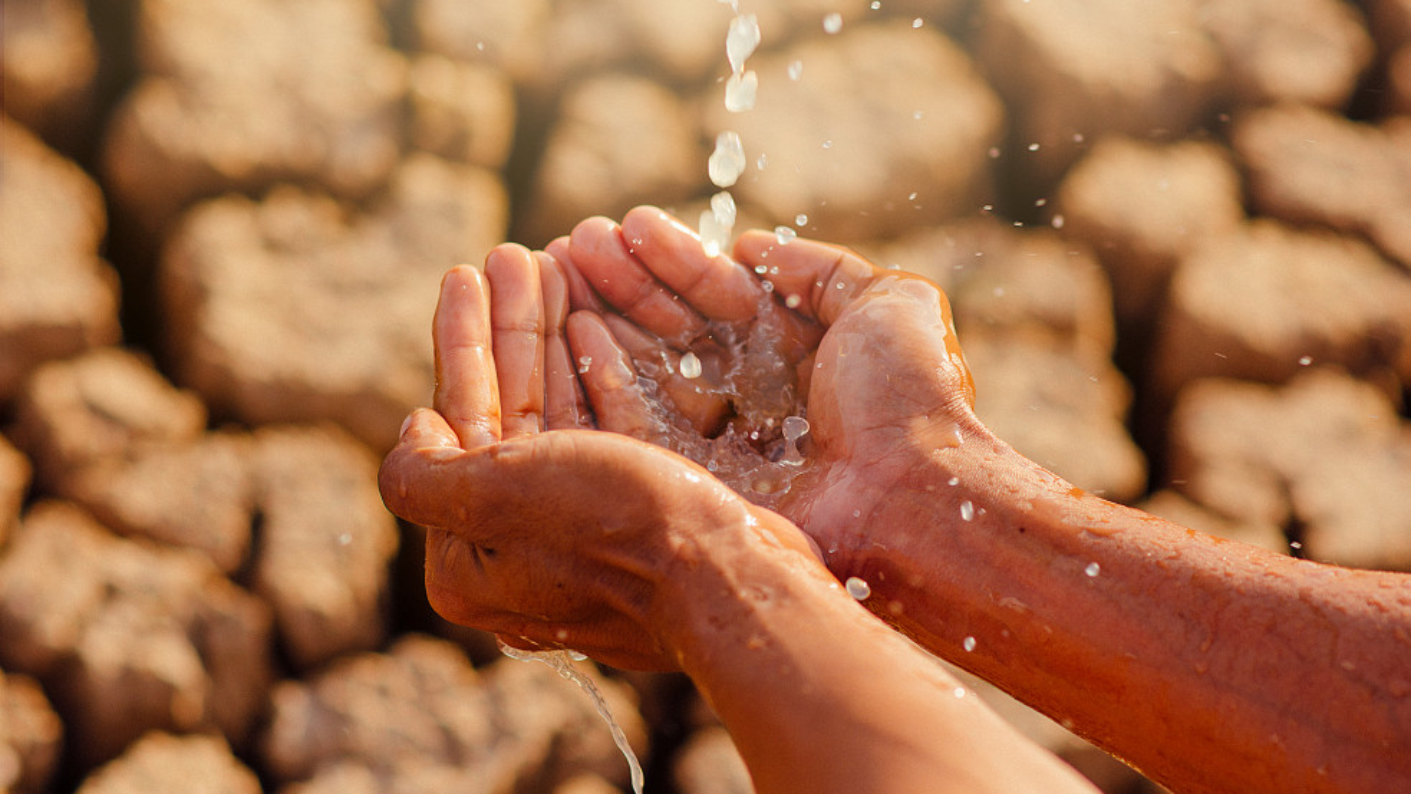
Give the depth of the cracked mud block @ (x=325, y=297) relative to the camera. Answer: 60.5 cm
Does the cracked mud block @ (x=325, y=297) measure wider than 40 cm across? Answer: nope
